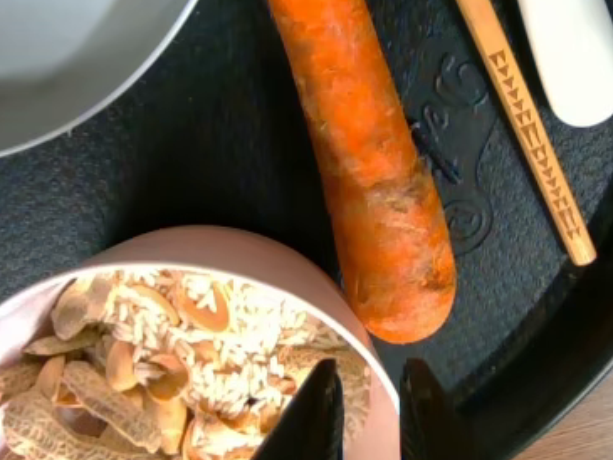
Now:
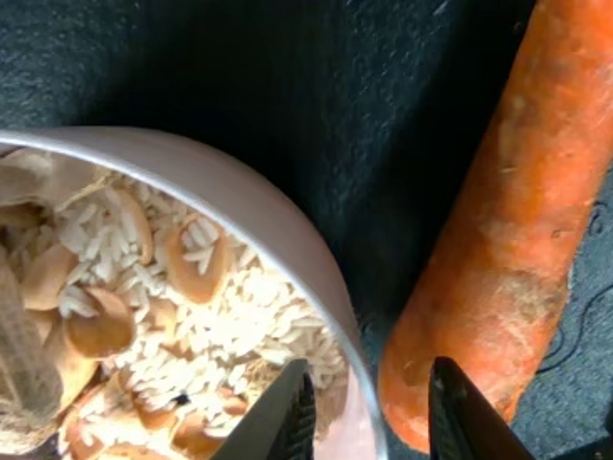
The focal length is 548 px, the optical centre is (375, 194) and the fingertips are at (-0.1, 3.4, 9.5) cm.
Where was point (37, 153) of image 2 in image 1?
[73, 292]
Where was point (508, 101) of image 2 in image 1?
[297, 83]
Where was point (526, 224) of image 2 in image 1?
[355, 152]
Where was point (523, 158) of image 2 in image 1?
[325, 113]
